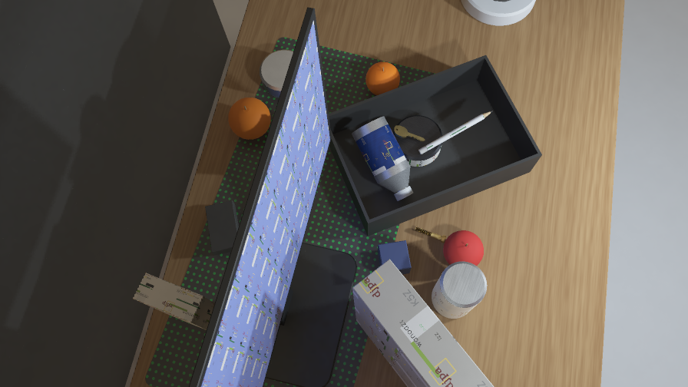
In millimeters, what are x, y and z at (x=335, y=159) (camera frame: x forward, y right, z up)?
(1029, -15, 59)

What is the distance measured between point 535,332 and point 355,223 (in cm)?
33.3

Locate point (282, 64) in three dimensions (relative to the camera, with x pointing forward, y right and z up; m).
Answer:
(1.060, -0.111, 0.230)

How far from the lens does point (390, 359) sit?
0.849m

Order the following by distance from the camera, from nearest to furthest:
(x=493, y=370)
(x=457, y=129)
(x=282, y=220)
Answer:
1. (x=282, y=220)
2. (x=493, y=370)
3. (x=457, y=129)

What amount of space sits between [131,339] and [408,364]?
1.077 meters

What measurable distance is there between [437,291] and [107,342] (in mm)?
899

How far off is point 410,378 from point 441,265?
247 mm

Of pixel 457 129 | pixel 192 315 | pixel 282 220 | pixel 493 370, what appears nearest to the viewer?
pixel 282 220

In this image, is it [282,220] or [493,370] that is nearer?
[282,220]

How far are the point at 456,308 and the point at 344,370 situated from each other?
0.208 m

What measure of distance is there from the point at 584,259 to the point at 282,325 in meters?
0.499

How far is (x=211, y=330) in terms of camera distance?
518 mm

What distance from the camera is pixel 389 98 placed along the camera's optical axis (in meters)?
1.005

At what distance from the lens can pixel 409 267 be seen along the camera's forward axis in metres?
0.920

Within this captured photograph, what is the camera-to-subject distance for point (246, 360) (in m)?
0.669

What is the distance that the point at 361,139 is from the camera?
3.148ft

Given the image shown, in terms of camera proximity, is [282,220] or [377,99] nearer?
[282,220]

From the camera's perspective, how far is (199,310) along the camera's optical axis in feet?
2.622

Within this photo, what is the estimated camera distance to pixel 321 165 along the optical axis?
890 millimetres

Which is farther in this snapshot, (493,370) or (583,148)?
(583,148)

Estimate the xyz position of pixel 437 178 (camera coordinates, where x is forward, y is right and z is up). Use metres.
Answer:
(1.011, 0.159, 0.026)

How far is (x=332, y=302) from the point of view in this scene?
0.940 meters
